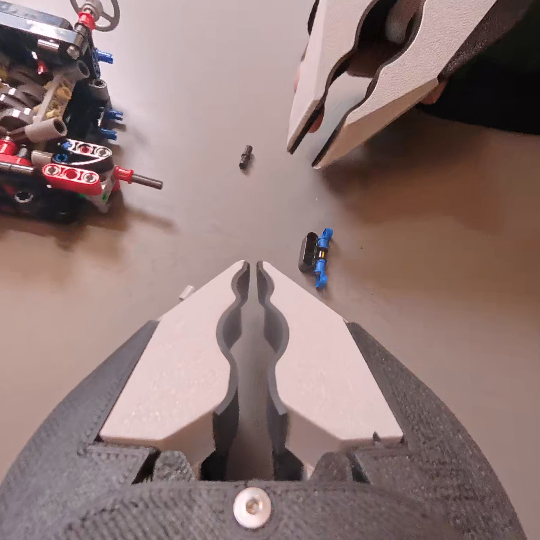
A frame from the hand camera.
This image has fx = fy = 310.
### Find which of point <348, 35> and point <57, 12> lies farther from the camera.
point <57, 12>

### What's the z-distance of point <419, 78> from the camera in inches?
about 6.0 inches

### Report the depth value at point <62, 368>. Answer in inches.
about 5.1 inches

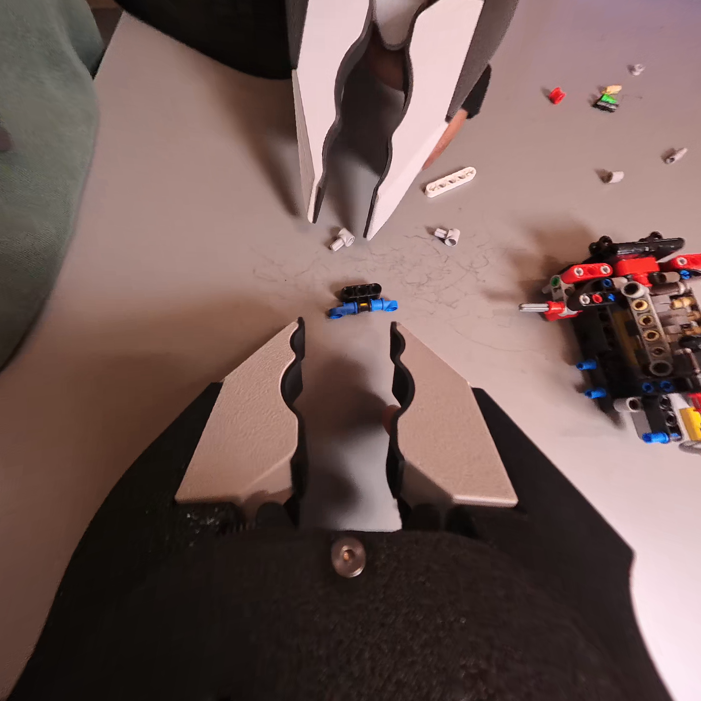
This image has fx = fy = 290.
### Find which of point <386, 116> and point <150, 471> lies farther from the camera.
point <386, 116>

### What's the z-distance of point <110, 190> from the camera in inches?
about 7.1 inches

### Report the depth value at point <276, 574>. Answer in inches.
about 1.9 inches

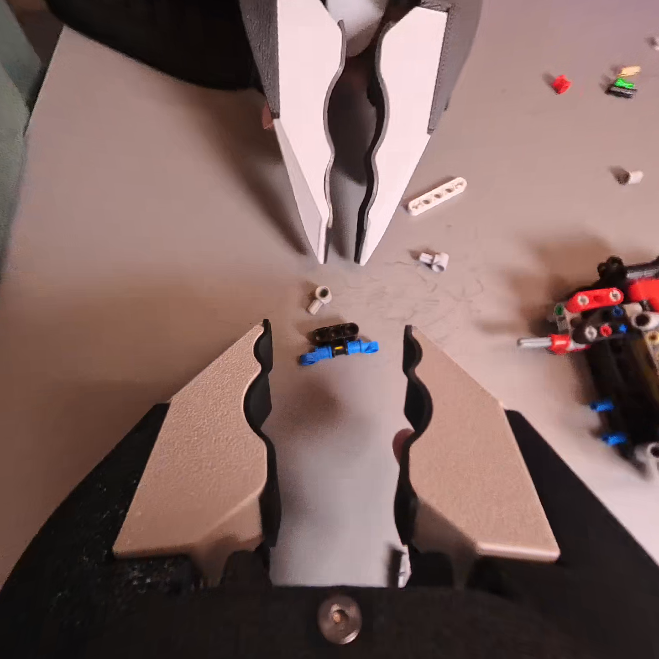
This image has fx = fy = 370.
### Find which of point <57, 483> and point <555, 562> lies farther from the camera.
point <57, 483>

### What's the z-distance of point <303, 337> from the camera in inches?
about 7.5 inches

### Report the depth value at point <75, 407>. Answer in inches.
about 7.0 inches

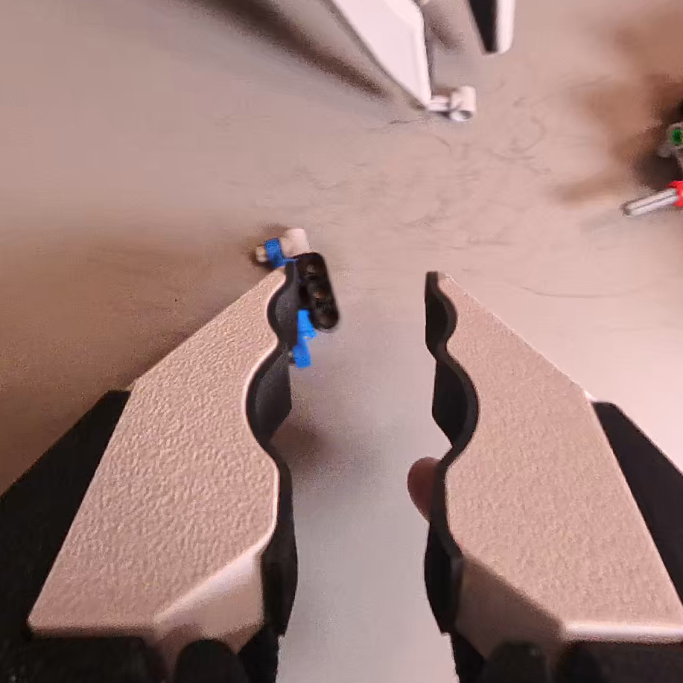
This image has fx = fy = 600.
### Find which of point <147, 438> and point <306, 325> lies farther from the camera.
point <306, 325>

### What's the z-distance of point <286, 318> from the camera in inches?
about 4.8 inches

### Report the depth value at point <61, 641>. Answer in inches.
about 2.5 inches

